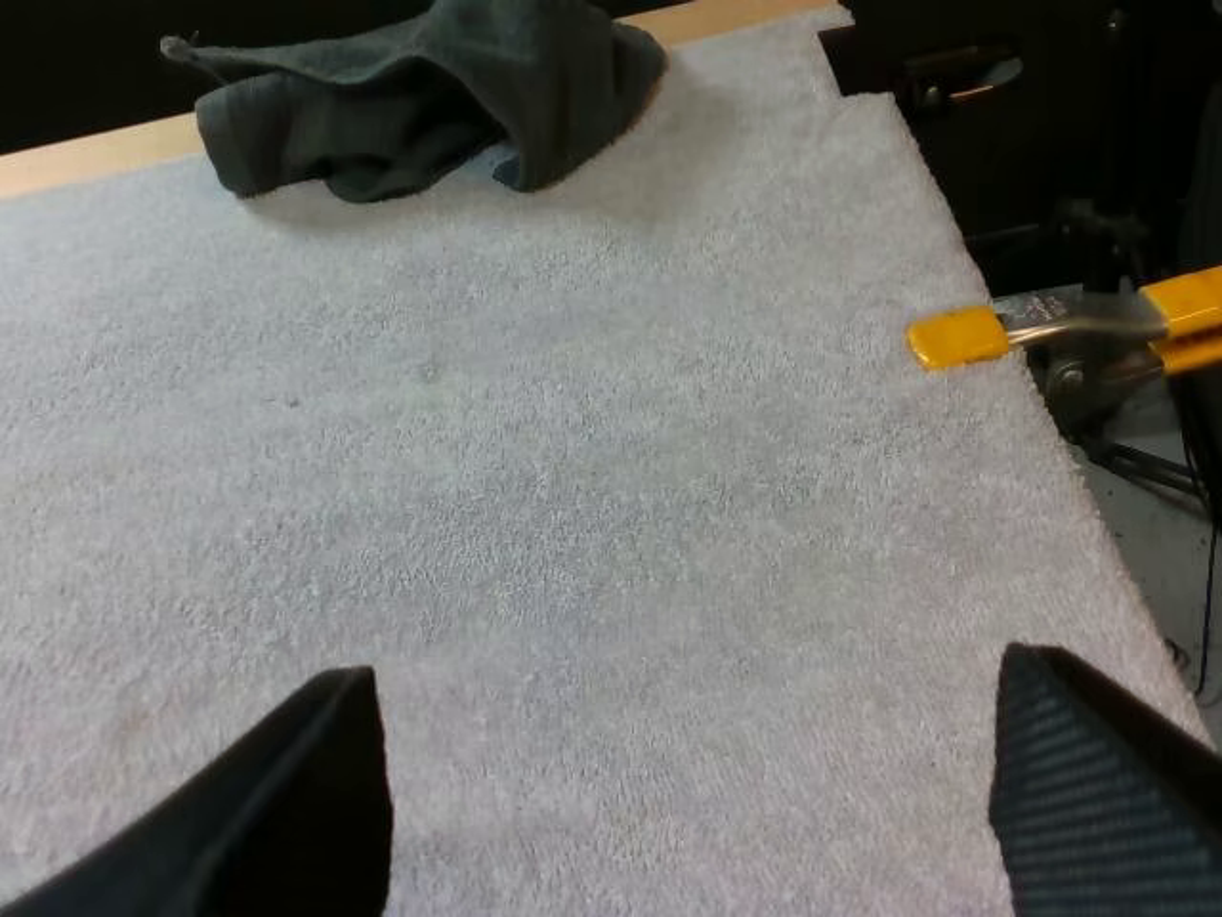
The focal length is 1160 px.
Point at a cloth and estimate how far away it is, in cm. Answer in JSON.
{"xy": [375, 113], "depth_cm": 57.8}
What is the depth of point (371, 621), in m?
0.424
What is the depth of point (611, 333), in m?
0.513
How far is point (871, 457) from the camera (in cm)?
43.8
